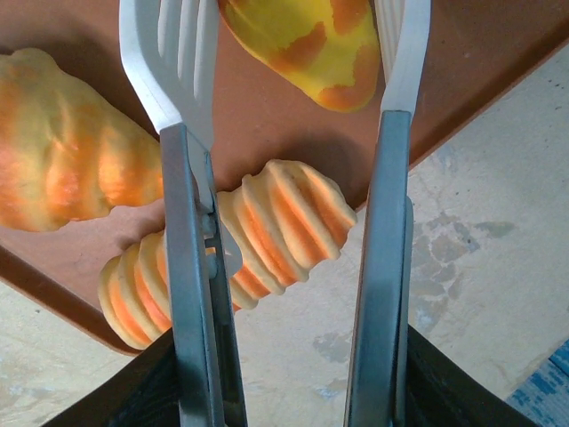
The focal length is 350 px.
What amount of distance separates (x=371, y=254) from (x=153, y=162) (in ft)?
0.427

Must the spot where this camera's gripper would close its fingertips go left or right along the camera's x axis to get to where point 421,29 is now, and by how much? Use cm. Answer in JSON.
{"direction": "right", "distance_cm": 2.9}

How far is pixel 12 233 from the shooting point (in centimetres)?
19.3

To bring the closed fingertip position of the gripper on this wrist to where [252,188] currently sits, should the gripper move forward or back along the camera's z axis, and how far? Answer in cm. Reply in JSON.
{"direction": "forward", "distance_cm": 8.2}

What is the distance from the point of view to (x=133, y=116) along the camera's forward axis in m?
0.180

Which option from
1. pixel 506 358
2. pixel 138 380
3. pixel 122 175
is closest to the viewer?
pixel 138 380

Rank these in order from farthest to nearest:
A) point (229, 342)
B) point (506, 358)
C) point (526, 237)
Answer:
point (506, 358), point (526, 237), point (229, 342)

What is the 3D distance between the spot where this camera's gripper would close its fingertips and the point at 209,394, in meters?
0.032

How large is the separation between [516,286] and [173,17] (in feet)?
1.014

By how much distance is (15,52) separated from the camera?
0.139 metres

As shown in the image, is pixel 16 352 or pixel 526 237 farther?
pixel 526 237

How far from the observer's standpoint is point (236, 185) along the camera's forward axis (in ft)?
0.668

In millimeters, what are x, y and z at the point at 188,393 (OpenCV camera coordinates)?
(-19, 36, 69)

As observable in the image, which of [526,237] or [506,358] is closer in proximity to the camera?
[526,237]

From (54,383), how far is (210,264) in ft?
0.798

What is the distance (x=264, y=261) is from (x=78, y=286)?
124mm

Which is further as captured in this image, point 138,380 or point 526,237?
point 526,237

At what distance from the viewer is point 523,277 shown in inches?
10.94

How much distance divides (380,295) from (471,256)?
23.0 centimetres

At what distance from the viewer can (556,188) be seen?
248 mm

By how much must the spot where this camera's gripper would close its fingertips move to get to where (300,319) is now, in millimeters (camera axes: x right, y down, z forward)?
(10, 47, 161)

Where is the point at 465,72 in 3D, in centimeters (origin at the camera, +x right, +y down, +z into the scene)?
(10.4, -8.0, 19.9)

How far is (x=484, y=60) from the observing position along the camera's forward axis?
0.198m

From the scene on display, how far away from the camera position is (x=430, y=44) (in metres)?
0.190

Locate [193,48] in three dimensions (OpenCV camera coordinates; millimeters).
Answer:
(-27, -48, 102)

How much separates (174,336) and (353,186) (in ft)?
0.539

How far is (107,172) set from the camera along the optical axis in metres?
0.153
